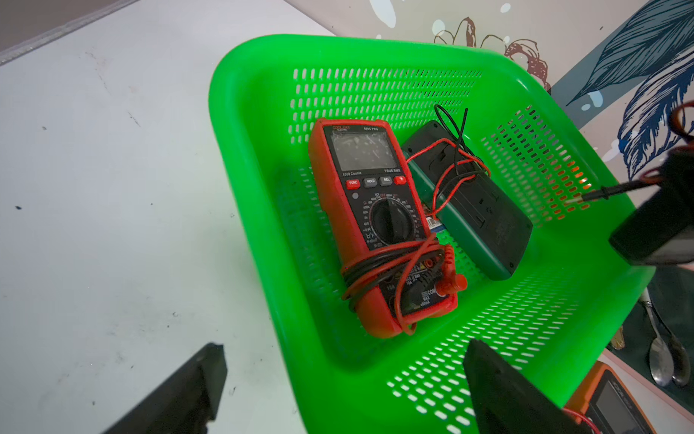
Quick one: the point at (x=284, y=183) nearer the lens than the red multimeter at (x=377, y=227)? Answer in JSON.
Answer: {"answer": false}
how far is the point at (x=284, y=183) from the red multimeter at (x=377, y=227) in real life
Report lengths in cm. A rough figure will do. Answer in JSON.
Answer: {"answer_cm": 10}
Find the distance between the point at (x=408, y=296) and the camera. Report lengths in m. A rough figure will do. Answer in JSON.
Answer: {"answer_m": 0.17}
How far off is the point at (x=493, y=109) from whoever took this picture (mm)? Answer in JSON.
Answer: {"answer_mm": 336}
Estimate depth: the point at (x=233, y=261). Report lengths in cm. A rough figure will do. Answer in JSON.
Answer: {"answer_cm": 20}
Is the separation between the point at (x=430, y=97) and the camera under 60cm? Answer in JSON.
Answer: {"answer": true}
